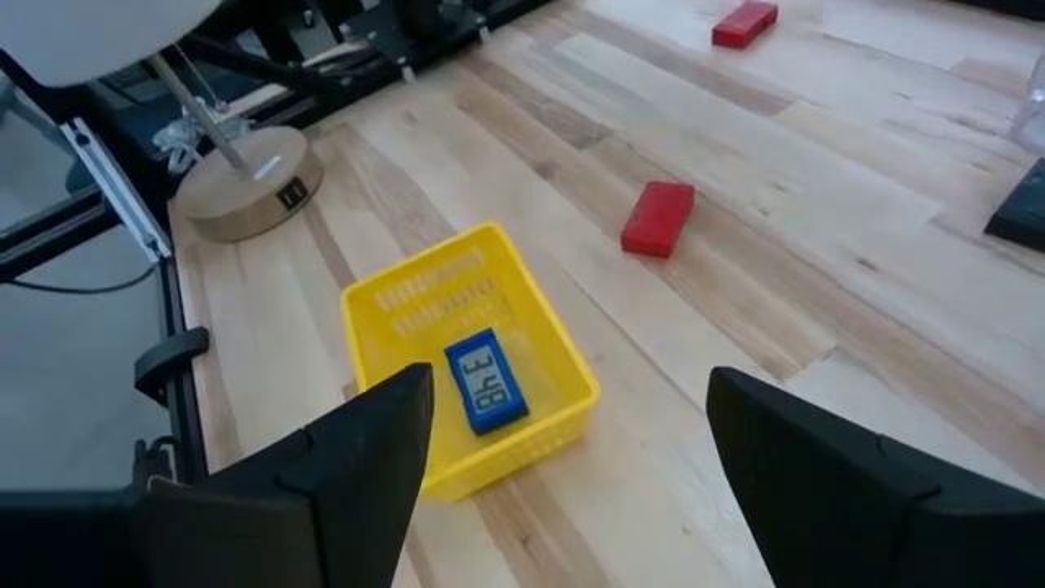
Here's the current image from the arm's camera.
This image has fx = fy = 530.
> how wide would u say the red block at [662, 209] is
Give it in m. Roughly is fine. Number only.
0.04
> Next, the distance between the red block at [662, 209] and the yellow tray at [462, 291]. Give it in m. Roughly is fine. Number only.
0.15
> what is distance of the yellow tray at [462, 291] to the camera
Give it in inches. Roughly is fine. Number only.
14
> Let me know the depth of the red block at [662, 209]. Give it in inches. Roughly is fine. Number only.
15
